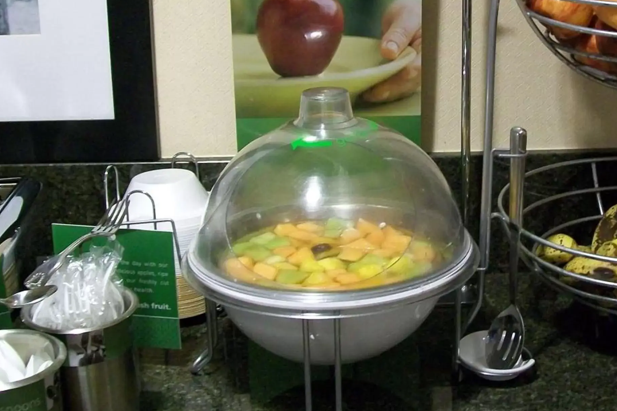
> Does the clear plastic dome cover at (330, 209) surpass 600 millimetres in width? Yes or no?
no
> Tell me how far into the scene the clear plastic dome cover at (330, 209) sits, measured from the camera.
146.0 centimetres
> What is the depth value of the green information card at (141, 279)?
146.5 centimetres
